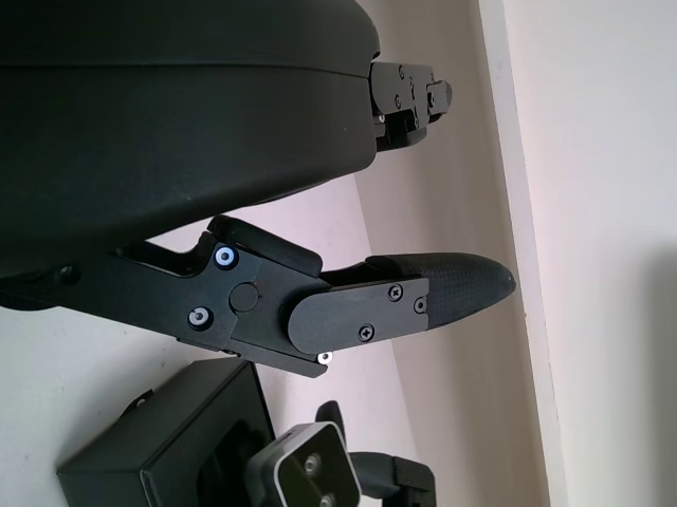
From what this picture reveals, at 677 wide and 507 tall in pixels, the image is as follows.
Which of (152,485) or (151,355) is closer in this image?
(152,485)

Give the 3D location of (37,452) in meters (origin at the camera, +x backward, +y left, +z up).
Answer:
(-0.128, 0.094, -0.063)

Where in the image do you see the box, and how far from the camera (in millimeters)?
[176,444], 131 millimeters

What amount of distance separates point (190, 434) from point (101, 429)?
37 mm

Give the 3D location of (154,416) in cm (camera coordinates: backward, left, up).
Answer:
(-14.7, 6.5, -6.0)

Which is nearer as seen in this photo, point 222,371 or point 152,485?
point 152,485

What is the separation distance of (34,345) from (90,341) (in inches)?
0.76

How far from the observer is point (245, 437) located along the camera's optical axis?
16.8 cm

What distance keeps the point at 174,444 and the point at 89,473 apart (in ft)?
0.081

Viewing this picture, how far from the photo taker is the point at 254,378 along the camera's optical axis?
181mm

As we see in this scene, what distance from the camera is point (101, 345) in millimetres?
152

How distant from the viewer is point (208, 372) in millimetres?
174

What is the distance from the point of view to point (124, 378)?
6.28 inches

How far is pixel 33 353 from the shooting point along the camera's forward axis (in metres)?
0.130

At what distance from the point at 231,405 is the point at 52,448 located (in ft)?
0.192

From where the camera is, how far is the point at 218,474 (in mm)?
147

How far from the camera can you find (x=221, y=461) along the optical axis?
151 mm
